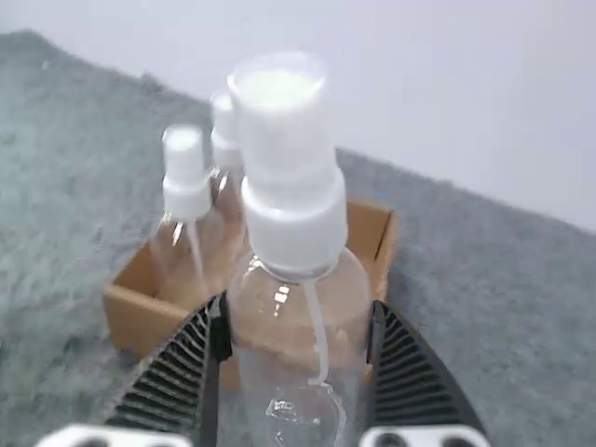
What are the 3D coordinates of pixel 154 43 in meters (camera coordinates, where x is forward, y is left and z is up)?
(0.529, 0.192, 0.227)

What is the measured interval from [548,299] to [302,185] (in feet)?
1.16

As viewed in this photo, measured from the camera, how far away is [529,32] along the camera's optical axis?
0.37 metres

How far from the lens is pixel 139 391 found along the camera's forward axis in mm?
87

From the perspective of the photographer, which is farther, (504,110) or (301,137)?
(504,110)

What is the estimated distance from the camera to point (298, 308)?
108 mm

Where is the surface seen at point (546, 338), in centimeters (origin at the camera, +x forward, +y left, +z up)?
(32.8, -18.6, -8.9)

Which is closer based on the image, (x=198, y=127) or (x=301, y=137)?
(x=301, y=137)

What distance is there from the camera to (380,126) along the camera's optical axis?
473 mm

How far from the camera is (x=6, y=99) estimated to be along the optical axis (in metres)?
0.48

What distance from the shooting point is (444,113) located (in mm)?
438

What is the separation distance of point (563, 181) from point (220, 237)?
36.8cm

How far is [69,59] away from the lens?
58.3 cm

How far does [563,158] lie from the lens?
1.375 feet

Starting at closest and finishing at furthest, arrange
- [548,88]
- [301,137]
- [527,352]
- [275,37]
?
[301,137] < [527,352] < [548,88] < [275,37]

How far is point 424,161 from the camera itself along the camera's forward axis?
47.5 cm

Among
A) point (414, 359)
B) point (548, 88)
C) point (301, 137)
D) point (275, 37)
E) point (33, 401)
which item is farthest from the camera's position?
point (275, 37)

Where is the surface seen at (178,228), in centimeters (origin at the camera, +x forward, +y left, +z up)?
(22.0, 6.7, -0.2)

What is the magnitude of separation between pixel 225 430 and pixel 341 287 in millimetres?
172

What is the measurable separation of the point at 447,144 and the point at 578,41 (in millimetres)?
144

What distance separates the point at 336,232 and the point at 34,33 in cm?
70.2

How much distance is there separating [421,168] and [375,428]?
0.43m
